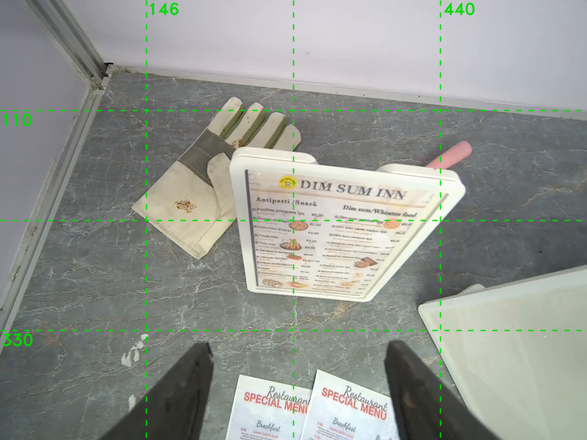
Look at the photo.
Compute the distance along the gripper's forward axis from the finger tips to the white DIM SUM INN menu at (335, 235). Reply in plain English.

Around 5.3 inches forward.

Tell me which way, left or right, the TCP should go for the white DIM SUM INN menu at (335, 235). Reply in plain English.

The answer is right.

